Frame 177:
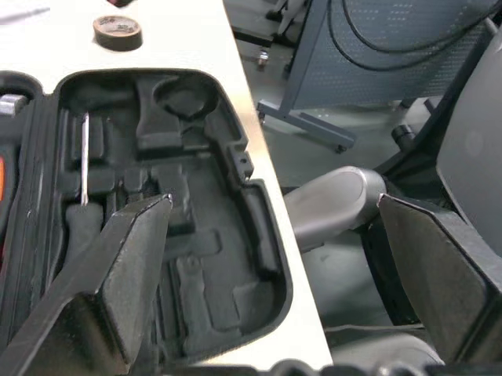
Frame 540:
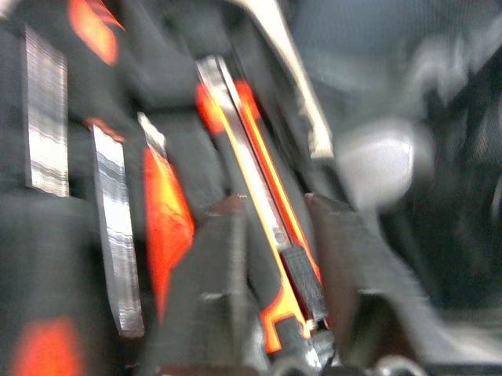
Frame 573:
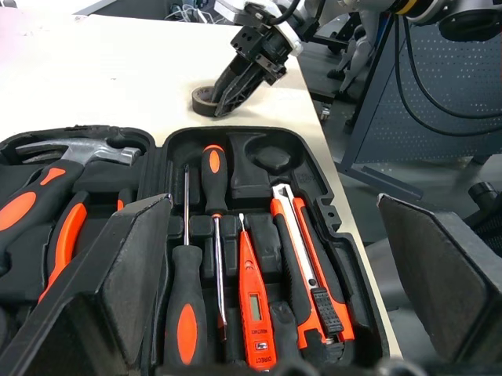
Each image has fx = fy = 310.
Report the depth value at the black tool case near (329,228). It's 9.5 inches away.
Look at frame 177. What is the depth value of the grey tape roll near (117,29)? About 13.5 inches.
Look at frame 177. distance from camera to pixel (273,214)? Depth: 8.6 inches.
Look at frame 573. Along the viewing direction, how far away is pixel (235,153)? Looks like 11.9 inches.
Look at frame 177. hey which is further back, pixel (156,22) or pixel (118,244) That would be pixel (156,22).
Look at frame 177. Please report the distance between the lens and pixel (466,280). Depth: 2.5 inches.
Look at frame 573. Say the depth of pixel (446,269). Maybe 2.7 inches.
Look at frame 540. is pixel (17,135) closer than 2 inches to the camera nope
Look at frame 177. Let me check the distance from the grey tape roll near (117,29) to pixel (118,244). Straight line: 13.9 inches.
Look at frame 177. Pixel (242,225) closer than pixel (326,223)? yep
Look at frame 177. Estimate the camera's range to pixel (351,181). I'd estimate 17.4 inches.
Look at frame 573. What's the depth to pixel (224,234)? Estimated at 9.3 inches.
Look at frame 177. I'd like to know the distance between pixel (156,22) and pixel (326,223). The distance is about 13.4 inches.
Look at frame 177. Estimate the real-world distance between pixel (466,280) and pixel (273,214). About 6.1 inches apart.
